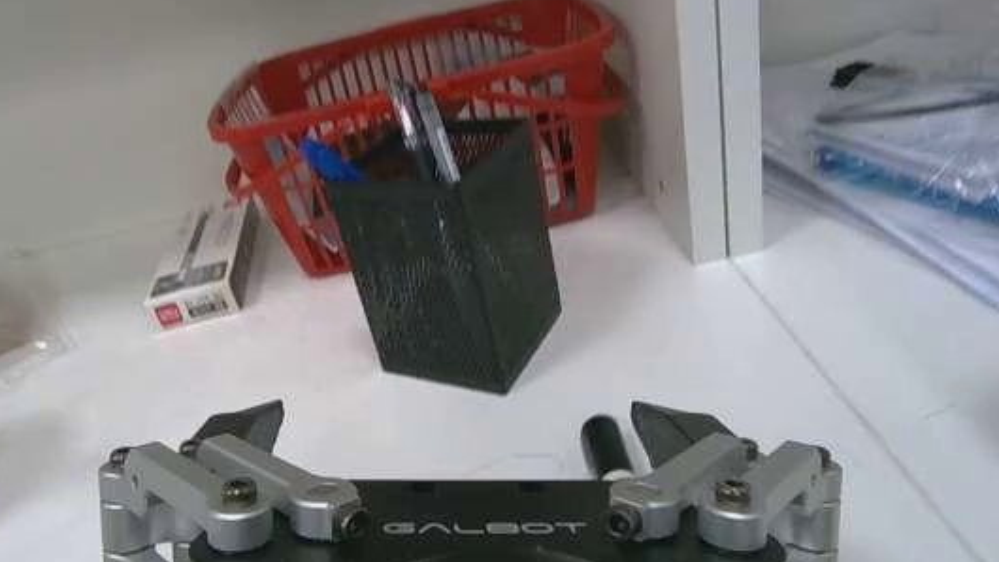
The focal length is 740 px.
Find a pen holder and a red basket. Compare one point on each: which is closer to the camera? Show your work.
Pen holder: at (455, 274), depth ≈ 31.2 cm
Red basket: at (479, 42), depth ≈ 55.0 cm
Compare the depths: 31.2 < 55.0
Closer: pen holder
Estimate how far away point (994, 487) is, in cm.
24.4
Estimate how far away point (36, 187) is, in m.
0.602
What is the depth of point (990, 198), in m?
0.334
